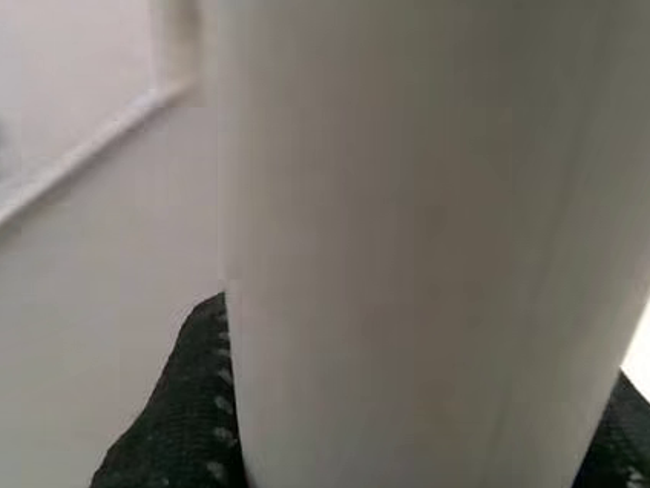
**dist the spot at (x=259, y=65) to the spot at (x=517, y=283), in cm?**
3.0cm

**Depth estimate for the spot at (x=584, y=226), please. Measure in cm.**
5.6cm

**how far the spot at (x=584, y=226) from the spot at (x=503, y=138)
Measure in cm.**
1.2cm

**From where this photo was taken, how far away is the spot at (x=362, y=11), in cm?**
4.8cm

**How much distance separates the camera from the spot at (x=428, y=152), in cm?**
5.2cm

